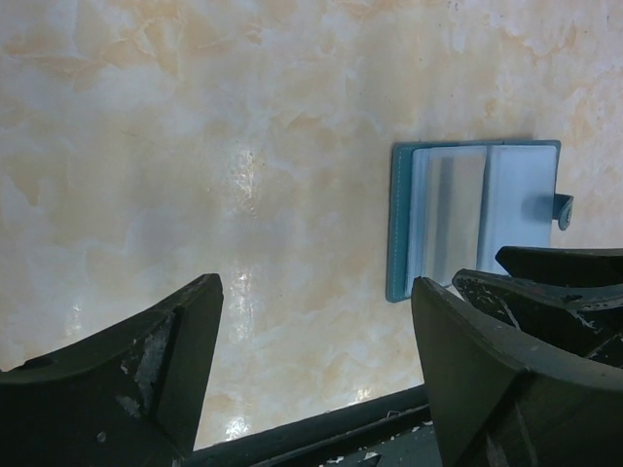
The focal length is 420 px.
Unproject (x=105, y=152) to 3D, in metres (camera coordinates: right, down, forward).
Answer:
(-0.087, -0.034, 0.177)

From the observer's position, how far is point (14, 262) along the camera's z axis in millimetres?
167

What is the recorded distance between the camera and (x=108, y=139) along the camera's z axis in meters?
0.176

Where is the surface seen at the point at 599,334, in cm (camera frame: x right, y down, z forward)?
(12.3, 4.3, 17.7)

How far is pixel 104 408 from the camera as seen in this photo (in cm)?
6.9

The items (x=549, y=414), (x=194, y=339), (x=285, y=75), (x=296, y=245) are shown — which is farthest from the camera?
(x=296, y=245)

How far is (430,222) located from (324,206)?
80mm

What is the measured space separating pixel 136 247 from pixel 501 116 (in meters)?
0.266

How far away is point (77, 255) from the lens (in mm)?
179

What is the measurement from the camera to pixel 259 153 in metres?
0.214

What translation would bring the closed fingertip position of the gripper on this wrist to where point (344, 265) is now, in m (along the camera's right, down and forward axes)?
(0.019, 0.000, 0.107)

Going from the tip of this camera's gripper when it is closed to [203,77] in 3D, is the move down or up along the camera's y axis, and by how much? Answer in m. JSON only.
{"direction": "up", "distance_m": 0.091}

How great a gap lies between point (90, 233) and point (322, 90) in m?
0.135

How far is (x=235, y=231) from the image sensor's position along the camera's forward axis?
21.5cm

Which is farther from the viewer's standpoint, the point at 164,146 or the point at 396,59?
the point at 396,59

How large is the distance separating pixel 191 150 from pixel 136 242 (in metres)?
0.049

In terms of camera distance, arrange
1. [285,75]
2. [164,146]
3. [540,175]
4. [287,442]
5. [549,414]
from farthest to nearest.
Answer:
[540,175], [287,442], [285,75], [164,146], [549,414]

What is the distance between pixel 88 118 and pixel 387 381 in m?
0.246

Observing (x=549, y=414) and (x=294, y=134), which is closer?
(x=549, y=414)

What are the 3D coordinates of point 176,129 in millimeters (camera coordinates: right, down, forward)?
(-61, -47, 190)

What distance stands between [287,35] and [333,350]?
184 millimetres

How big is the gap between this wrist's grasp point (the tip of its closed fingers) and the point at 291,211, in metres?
0.087

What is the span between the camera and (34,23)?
156 millimetres

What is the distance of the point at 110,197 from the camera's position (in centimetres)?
18.1

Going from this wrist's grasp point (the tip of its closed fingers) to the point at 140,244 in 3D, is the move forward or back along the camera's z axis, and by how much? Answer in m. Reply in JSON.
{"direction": "forward", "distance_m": 0.042}

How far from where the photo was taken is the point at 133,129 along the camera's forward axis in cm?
18.1

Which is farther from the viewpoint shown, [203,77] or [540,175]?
[540,175]
